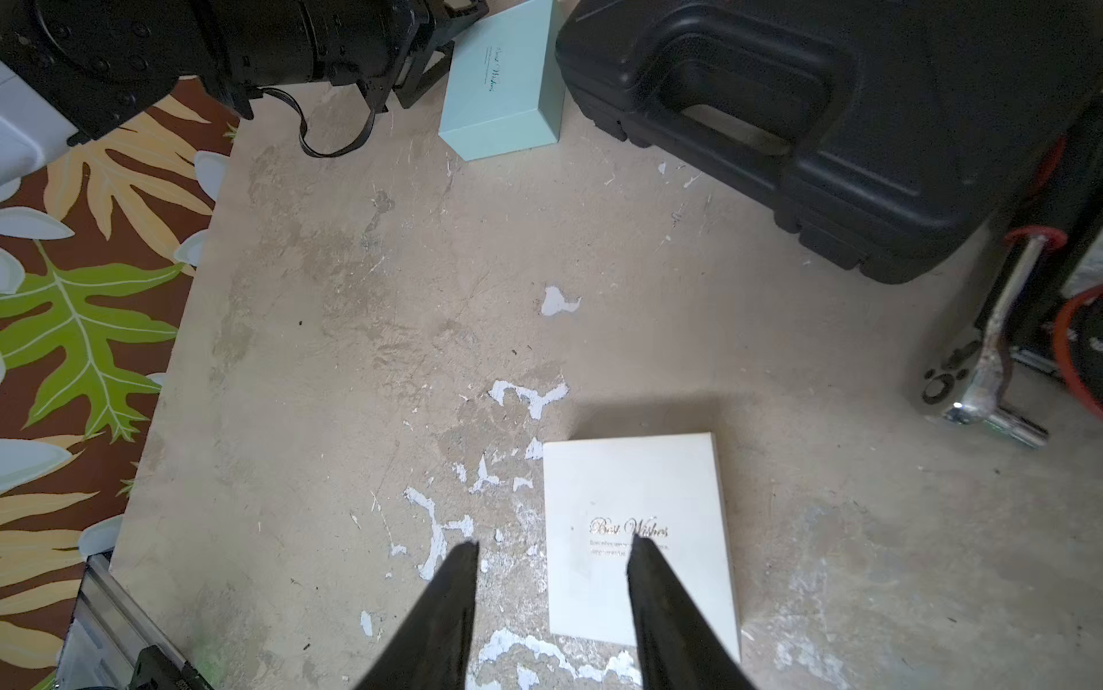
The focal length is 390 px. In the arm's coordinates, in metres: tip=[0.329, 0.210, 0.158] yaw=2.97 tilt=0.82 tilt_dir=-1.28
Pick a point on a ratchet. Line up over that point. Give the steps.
Ratchet: pixel (990, 341)
Spot straight below the gripper: (649, 508)
Gap right in the picture ≈ 0.142 m
Gap up in the picture ≈ 0.067 m
Picture right, in the arm's axes = (cos(yaw), sin(yaw)) = (cos(2.97), sin(2.97)) = (-0.985, 0.171)
Picture up, in the arm's axes = (-sin(yaw), cos(yaw)) = (-0.171, -0.985)
Move = gap right × picture right + gap up × picture up = 0.142 × (-0.985, 0.171) + 0.067 × (-0.171, -0.985) = (-0.151, -0.042) m
Target = tip + move = (0.329, 0.210) + (-0.151, -0.042) = (0.178, 0.168) m
Distance to move = √((-0.151)² + (-0.042)²) = 0.157 m
Lined up already (within 0.02 m)? 0.157 ≥ 0.02, so no
